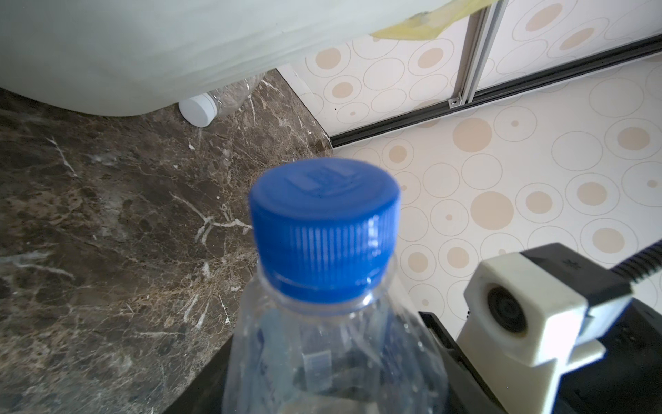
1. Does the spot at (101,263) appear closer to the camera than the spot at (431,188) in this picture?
yes
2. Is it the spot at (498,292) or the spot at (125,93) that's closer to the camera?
In the depth comparison of the spot at (498,292) and the spot at (125,93), the closer one is the spot at (498,292).
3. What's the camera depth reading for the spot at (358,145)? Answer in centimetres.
The image puts the spot at (358,145) at a depth of 83.2 cm.
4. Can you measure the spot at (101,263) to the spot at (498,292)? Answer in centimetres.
In the real scene, the spot at (101,263) and the spot at (498,292) are separated by 23.7 cm, point to point.
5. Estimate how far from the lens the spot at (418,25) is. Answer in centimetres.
From where the picture was taken, the spot at (418,25) is about 13.9 cm away.
